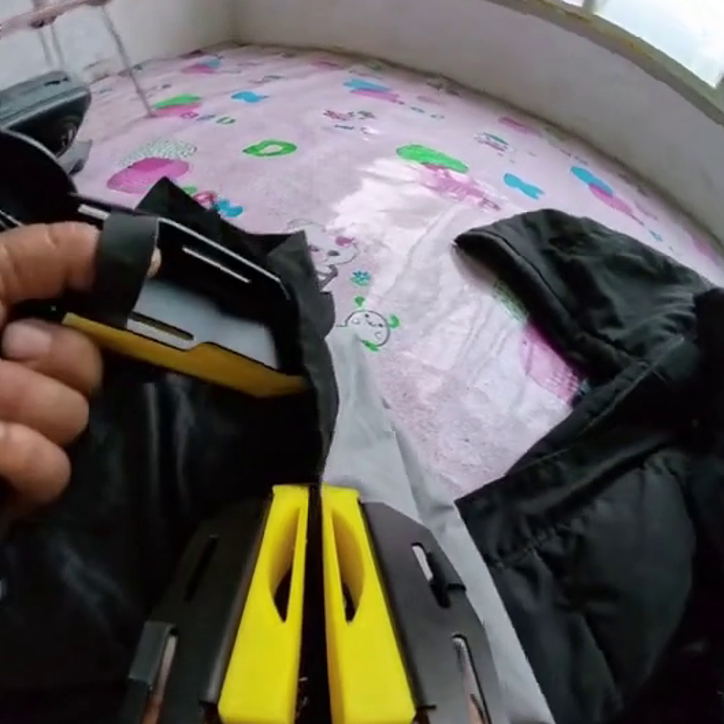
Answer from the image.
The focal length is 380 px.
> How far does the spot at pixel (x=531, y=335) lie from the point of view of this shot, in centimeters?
45.7 centimeters
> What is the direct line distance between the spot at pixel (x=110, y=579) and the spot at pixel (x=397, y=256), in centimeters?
46.4 centimeters
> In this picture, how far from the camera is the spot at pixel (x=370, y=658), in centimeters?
5.5 centimeters
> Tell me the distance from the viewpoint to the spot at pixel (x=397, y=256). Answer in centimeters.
49.9 centimeters
